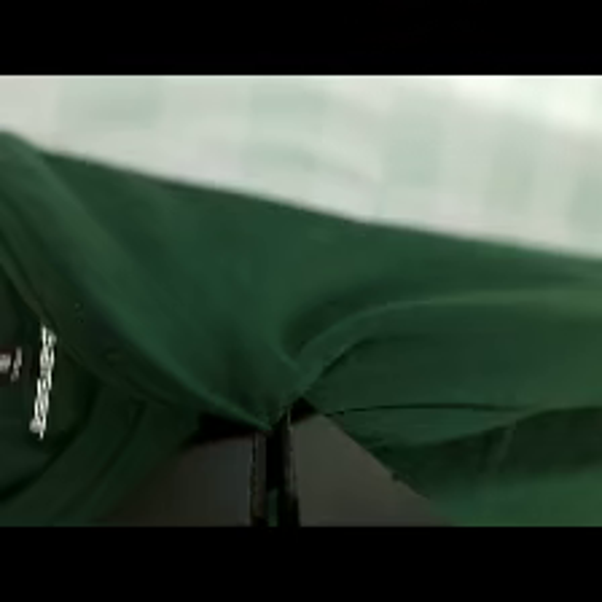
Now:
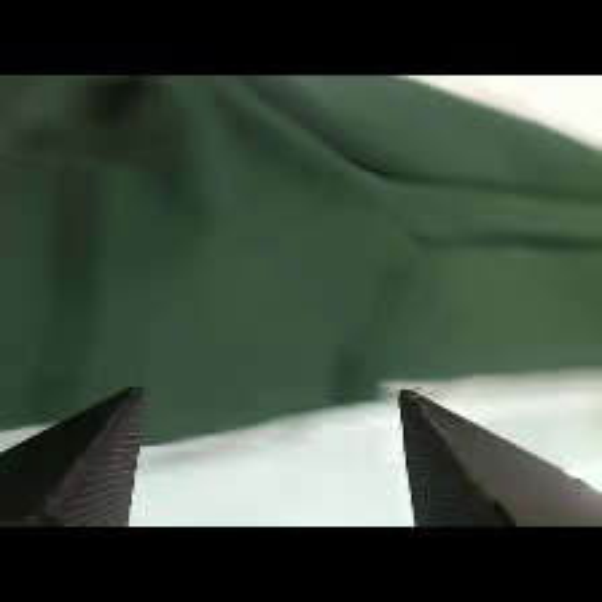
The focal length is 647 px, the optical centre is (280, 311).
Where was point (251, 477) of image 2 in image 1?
out of view
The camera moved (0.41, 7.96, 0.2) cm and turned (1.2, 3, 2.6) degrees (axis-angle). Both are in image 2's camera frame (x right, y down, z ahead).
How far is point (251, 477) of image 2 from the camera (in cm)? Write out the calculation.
Same point in image 1: out of view, so can't triangulate
Estimated depth: about 33.4 cm
